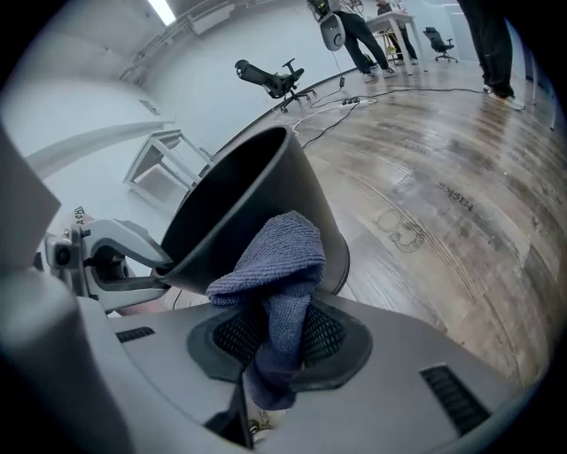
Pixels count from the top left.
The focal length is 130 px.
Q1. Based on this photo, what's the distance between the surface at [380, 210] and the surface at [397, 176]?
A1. About 127 mm, straight-line.

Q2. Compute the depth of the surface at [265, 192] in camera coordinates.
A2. Looks like 97 mm.

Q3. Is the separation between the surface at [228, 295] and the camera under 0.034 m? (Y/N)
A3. N

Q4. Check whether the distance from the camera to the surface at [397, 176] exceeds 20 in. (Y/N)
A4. N

